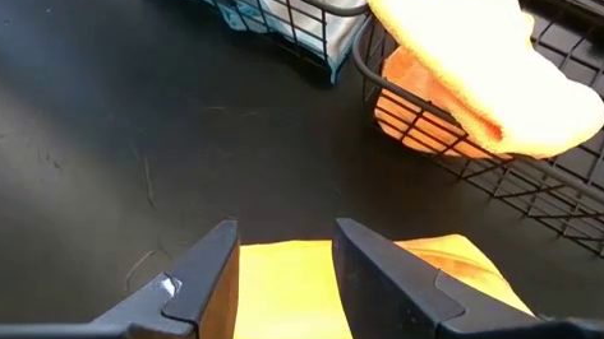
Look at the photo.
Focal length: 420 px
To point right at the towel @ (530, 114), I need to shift twelve centimetres to the right and one centimetre up.
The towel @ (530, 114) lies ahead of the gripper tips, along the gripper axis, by ten centimetres.
